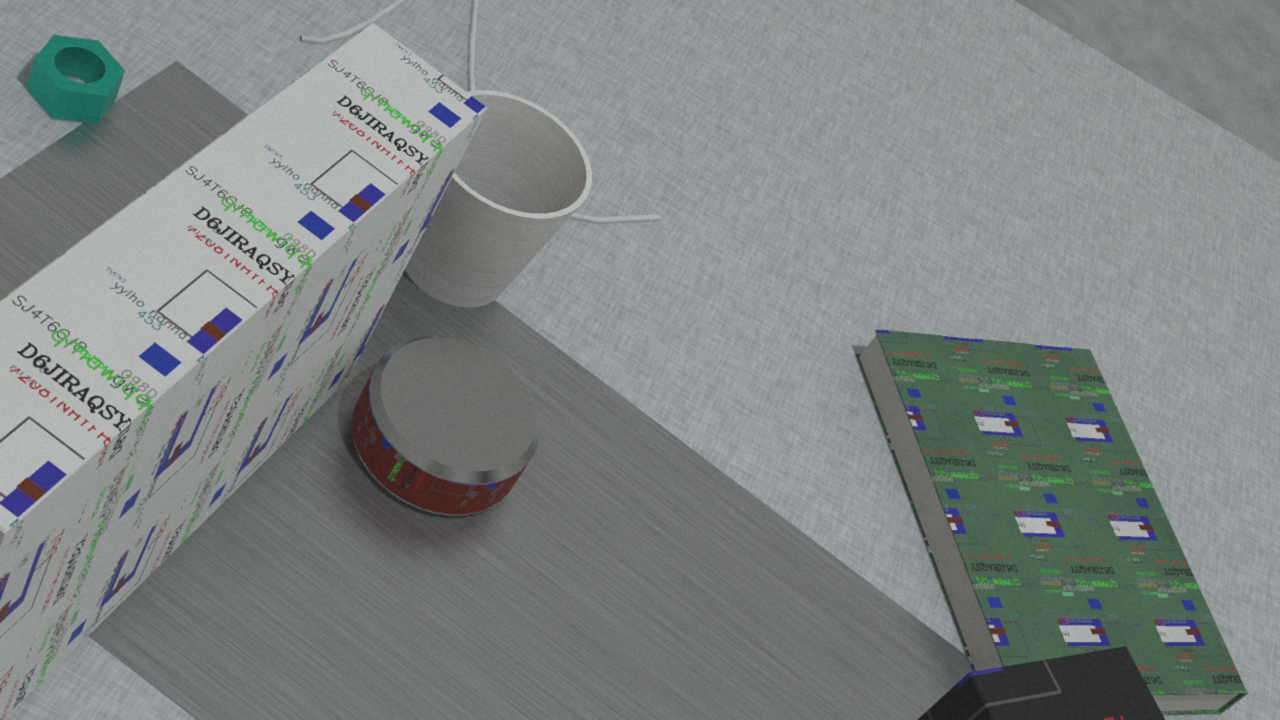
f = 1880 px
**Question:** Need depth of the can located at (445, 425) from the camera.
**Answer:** roughly 86.9 centimetres

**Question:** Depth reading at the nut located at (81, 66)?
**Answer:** roughly 94.8 centimetres

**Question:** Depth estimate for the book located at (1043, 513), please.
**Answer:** roughly 102.4 centimetres

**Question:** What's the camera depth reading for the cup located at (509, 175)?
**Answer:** roughly 98.0 centimetres

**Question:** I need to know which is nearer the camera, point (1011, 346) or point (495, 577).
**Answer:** point (495, 577)

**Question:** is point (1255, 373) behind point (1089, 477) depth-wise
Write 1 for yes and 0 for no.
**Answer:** 1

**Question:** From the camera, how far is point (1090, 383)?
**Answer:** roughly 111.3 centimetres

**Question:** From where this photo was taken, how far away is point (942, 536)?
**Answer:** roughly 99.5 centimetres

